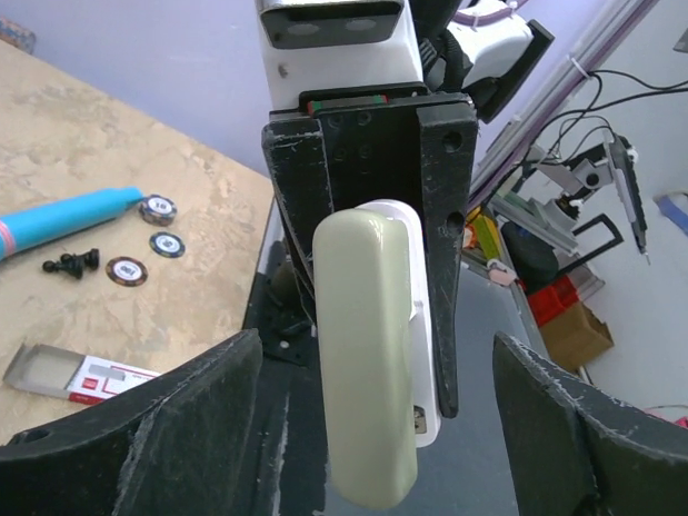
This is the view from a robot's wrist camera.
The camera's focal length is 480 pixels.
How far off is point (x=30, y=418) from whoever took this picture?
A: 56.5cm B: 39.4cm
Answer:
B
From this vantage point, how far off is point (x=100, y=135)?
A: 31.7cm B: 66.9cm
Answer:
B
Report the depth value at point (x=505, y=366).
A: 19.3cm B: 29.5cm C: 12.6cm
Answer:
C
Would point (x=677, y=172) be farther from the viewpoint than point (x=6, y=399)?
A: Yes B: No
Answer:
A
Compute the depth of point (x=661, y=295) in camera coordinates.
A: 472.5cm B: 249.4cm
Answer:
B
